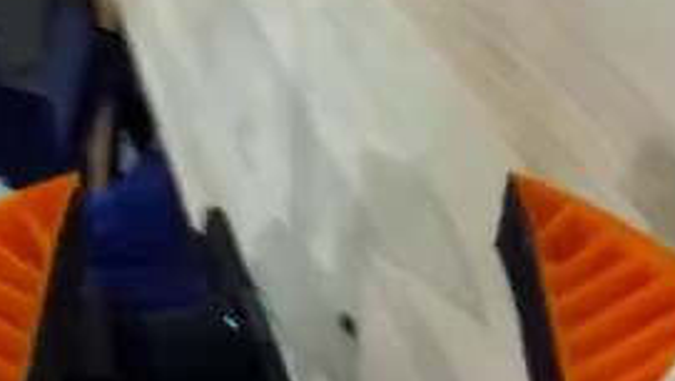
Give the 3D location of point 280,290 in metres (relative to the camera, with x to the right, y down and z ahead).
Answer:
(-0.032, 0.055, 0.506)

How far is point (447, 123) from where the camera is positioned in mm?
330

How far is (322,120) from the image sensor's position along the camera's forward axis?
43.8 cm

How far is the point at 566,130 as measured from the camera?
0.268 meters

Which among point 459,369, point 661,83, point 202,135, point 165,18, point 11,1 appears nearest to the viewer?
point 661,83

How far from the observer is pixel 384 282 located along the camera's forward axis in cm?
38.4

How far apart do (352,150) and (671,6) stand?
19.4cm

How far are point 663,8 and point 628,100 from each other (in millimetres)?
26

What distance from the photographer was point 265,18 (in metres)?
0.509

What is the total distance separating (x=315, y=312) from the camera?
18.08 inches

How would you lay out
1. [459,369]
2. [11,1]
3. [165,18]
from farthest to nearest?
[11,1], [165,18], [459,369]

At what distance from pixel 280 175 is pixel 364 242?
0.359 feet

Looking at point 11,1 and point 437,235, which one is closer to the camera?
point 437,235

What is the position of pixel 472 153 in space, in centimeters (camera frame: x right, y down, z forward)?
(4.5, -1.3, 31.5)

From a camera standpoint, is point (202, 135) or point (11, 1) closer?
point (202, 135)

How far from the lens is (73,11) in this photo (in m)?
1.082

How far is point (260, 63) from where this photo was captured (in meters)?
0.518

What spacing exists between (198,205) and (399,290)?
327mm

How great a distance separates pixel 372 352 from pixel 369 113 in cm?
10.4

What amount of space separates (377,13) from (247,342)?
22.8 centimetres

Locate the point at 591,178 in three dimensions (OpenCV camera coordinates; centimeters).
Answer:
(7.0, -0.4, 26.0)

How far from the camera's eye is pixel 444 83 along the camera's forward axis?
1.078 feet
